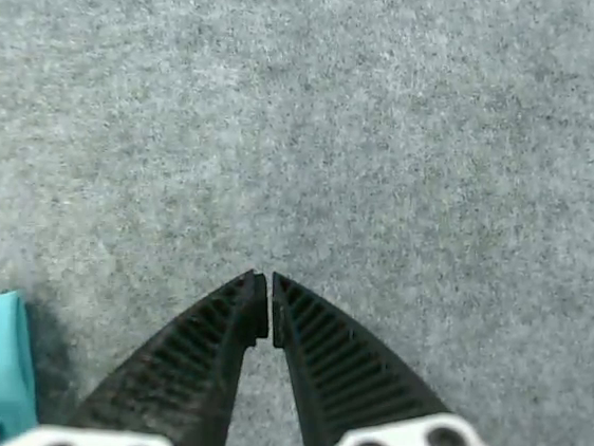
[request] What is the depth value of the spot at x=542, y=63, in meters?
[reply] 0.175m
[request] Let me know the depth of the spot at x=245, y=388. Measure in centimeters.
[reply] 15.7cm
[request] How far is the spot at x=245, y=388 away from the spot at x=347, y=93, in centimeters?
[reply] 10.8cm
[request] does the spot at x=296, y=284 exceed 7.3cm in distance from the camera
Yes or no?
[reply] yes
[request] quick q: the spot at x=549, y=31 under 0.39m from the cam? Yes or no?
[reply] yes
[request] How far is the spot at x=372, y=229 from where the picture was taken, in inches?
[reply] 6.5in
